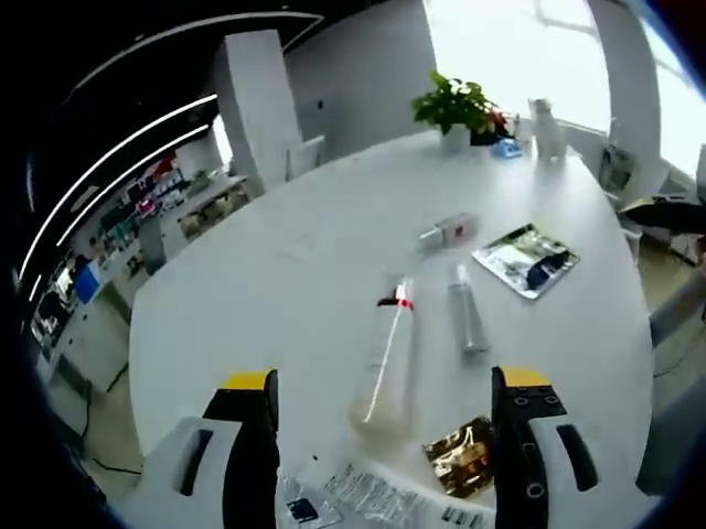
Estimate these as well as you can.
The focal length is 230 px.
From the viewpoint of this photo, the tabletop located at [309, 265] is 0.376 meters away.
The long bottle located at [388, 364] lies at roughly 0.181 meters from the camera.
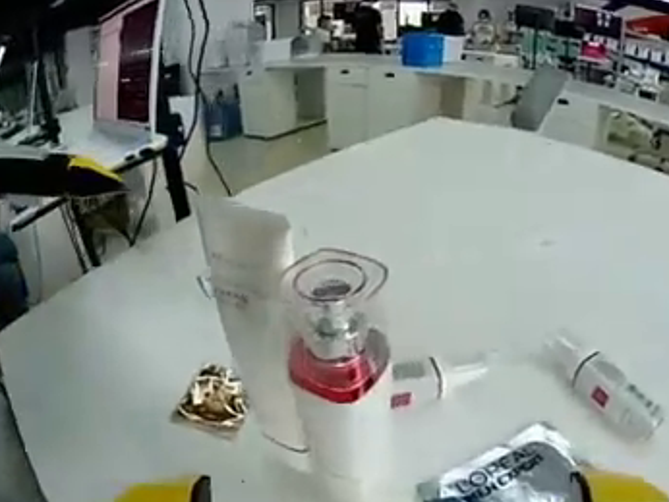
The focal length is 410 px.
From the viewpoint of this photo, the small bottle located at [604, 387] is 0.244 meters away.
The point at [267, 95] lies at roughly 3.492 meters from the camera.
